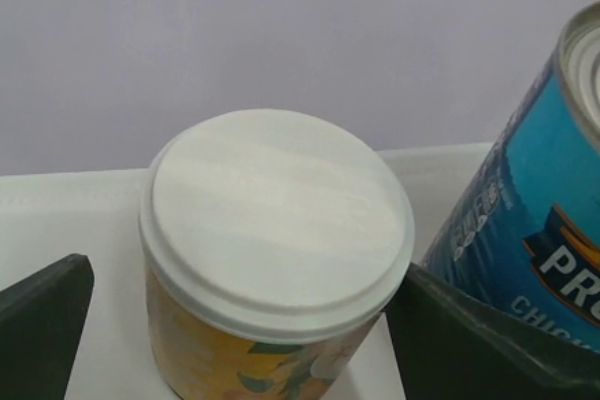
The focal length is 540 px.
Relative to the gripper, the yellow-orange jar at [278, 228] is on the right.
Horizontally, the can at [562, 230] is offset from the gripper to the right.
